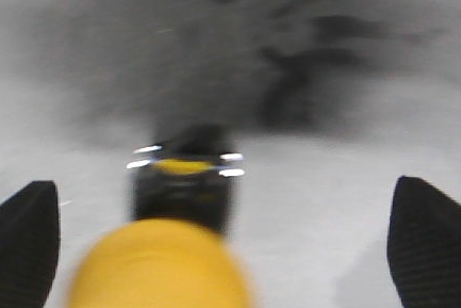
**How far do the fingertips need to slide left or right to match up with the yellow button at (160, 292)? Report lengths in cm.**
Maybe 1.1 cm to the left.

